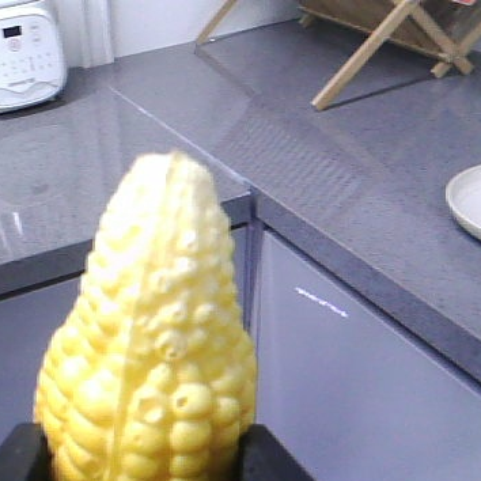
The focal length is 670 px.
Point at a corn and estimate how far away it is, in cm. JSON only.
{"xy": [146, 393], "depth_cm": 10.2}
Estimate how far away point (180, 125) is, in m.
1.071
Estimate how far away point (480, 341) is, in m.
0.619
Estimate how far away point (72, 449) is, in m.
0.106
